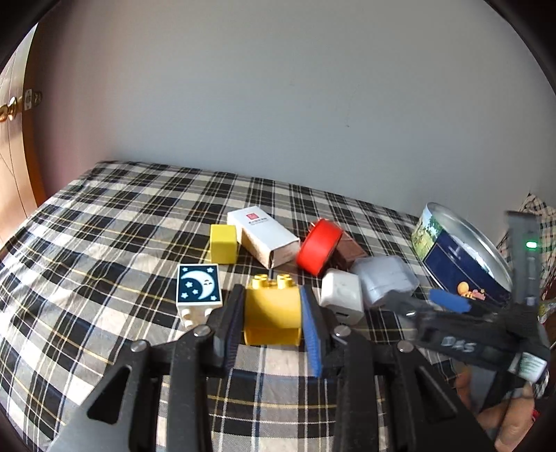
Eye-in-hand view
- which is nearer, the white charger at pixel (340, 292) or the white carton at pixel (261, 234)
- the white charger
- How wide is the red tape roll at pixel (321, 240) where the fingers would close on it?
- 0.027 meters
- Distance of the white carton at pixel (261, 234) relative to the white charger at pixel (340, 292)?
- 0.093 meters
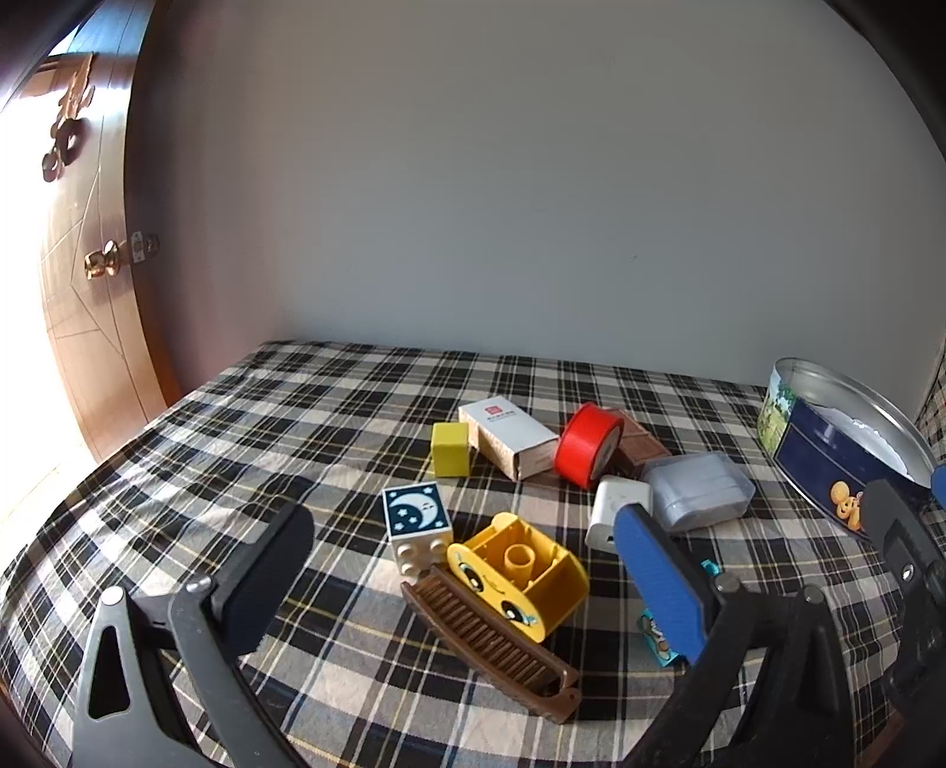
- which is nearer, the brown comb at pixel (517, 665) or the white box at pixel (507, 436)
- the brown comb
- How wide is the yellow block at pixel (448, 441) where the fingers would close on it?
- 0.024 meters
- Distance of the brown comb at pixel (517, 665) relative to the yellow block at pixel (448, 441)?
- 0.149 meters
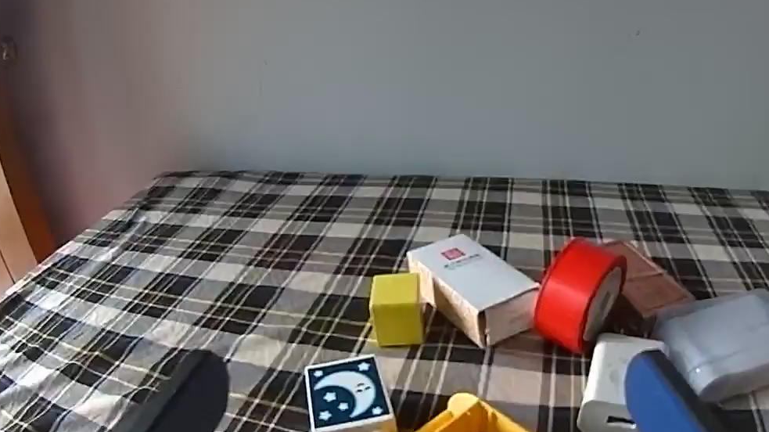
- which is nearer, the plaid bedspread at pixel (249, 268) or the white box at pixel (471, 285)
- the white box
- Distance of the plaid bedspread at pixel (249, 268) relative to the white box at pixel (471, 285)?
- 0.169 meters
